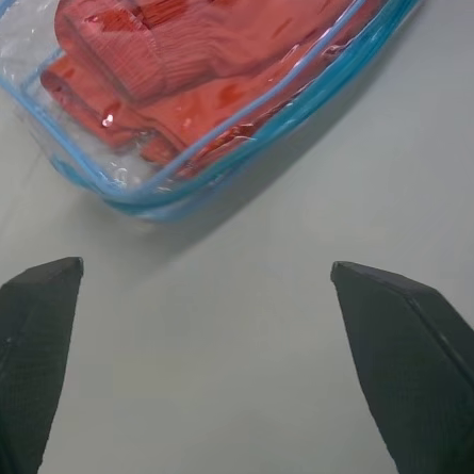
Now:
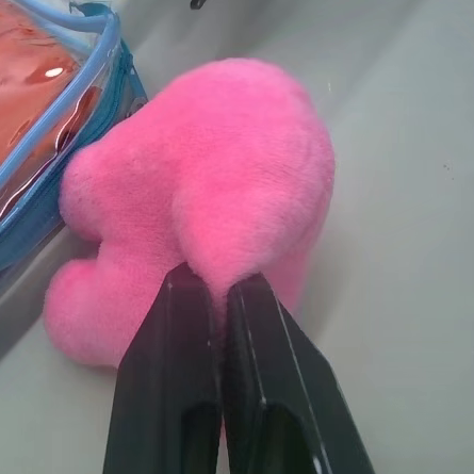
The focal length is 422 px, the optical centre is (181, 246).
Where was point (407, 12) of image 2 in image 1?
out of view
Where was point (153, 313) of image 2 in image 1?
on the gripper
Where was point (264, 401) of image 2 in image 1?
on the gripper
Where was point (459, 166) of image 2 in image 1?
out of view
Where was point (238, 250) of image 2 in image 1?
out of view
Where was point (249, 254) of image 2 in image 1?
out of view
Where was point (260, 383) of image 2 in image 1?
on the gripper
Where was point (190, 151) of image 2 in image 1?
out of view
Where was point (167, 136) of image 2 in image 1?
out of view
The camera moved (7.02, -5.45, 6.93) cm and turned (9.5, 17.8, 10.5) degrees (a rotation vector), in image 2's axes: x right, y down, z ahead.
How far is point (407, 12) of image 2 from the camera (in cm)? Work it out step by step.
Same point in image 1: out of view, so can't triangulate
Estimated depth ≈ 19.8 cm
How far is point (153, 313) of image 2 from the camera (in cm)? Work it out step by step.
Same point in image 1: it moves with the camera, so can't triangulate
Estimated depth ≈ 7.1 cm
